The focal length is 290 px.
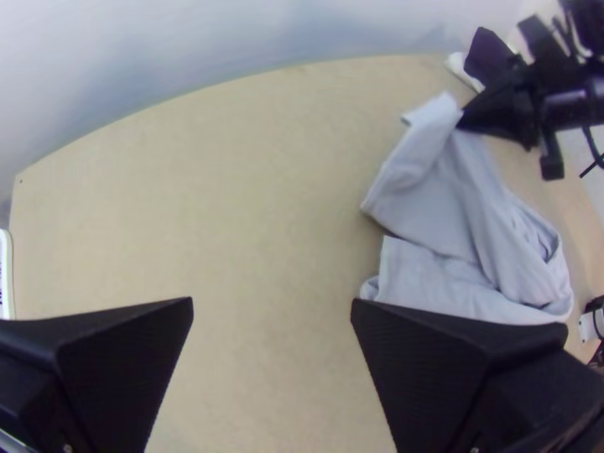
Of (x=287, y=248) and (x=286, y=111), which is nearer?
(x=287, y=248)

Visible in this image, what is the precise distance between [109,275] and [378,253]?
345 millimetres

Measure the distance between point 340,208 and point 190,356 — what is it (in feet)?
0.841

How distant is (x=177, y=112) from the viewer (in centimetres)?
42.1

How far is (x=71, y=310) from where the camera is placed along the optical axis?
0.281 meters

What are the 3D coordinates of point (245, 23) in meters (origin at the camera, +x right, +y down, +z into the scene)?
(-0.102, -0.411, 0.470)

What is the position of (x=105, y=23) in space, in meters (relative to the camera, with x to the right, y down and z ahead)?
(-0.334, -0.369, 0.326)

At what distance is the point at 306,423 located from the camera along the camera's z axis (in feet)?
0.866

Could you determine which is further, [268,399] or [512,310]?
[512,310]

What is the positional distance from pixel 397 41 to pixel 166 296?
80.1 cm

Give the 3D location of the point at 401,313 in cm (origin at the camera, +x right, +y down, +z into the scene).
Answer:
(3.0, 2.6, 8.1)

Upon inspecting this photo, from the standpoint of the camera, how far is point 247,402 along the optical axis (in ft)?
0.881

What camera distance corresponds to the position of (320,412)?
0.886ft

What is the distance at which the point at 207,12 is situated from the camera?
41.3cm

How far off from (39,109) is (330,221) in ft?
2.058

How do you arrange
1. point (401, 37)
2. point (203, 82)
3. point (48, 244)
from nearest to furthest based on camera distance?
point (48, 244) < point (203, 82) < point (401, 37)

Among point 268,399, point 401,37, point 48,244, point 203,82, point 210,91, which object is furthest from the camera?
point 401,37

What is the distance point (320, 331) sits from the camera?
0.308 meters

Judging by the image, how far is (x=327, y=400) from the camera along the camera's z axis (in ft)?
0.907

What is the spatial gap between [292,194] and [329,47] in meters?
0.459

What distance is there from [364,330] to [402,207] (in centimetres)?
27.7

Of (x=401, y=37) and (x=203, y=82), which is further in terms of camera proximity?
(x=401, y=37)

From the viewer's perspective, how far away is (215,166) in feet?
1.255
